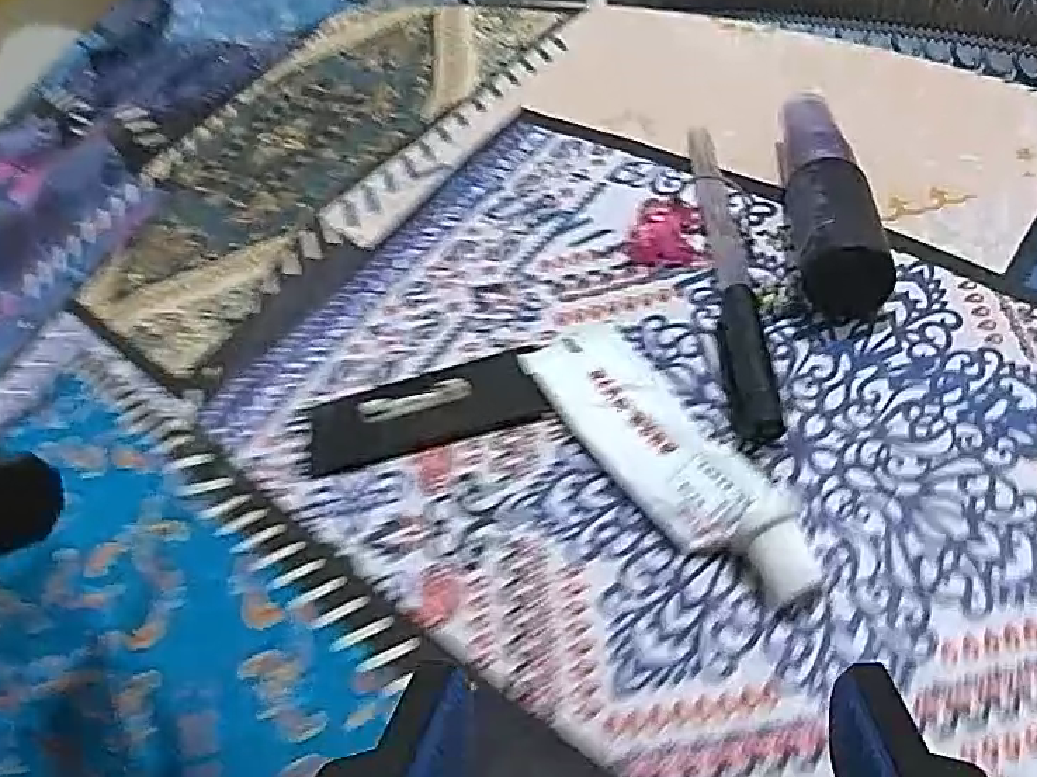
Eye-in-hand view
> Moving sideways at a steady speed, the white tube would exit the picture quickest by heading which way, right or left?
Right.
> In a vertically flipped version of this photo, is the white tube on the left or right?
Right.
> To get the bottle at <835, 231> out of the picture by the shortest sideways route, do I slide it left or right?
Right.
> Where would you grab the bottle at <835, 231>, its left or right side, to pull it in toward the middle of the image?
Left.
